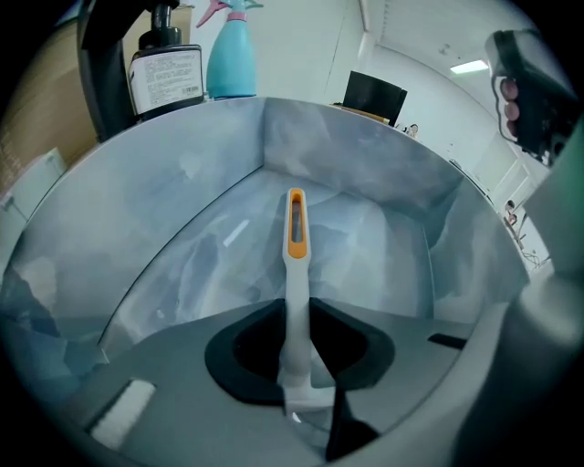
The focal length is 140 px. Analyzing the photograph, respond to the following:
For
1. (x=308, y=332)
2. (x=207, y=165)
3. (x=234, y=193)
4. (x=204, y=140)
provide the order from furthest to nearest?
(x=234, y=193), (x=207, y=165), (x=204, y=140), (x=308, y=332)

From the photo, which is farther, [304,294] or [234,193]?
[234,193]

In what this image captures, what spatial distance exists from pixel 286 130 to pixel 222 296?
25.3 centimetres

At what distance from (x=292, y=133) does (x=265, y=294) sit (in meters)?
0.236

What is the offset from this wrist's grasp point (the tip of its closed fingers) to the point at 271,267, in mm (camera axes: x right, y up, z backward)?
(-31, 17, -29)

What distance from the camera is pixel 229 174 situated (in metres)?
0.192

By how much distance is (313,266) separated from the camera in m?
0.144

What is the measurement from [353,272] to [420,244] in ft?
0.447

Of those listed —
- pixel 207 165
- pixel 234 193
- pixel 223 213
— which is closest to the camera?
pixel 207 165

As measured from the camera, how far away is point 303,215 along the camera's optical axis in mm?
152

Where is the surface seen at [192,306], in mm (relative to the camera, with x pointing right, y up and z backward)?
(-98, -71, -106)

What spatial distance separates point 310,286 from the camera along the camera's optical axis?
5.14 inches

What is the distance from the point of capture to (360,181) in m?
0.207

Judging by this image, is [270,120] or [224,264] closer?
[224,264]

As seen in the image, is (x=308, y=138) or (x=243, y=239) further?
(x=308, y=138)

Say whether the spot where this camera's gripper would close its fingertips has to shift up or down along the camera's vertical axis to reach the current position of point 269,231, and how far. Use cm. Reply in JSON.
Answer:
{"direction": "up", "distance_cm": 5.5}

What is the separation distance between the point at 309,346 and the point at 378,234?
0.164 meters

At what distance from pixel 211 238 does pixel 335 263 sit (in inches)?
5.87

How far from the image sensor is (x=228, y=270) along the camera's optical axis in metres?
0.133

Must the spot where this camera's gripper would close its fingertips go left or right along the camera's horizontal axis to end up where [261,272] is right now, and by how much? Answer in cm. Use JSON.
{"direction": "left", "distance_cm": 4.0}

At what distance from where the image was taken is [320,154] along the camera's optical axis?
0.206 m

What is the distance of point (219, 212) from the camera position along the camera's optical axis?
0.179m

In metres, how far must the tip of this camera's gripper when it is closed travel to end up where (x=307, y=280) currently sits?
0.014

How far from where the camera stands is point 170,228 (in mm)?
133

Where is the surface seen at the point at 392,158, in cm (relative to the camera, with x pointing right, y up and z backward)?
(14.3, 10.7, -15.8)

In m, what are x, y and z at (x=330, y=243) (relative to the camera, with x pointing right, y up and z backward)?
(0.045, -0.014, -0.163)

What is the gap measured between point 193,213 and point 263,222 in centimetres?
9.6
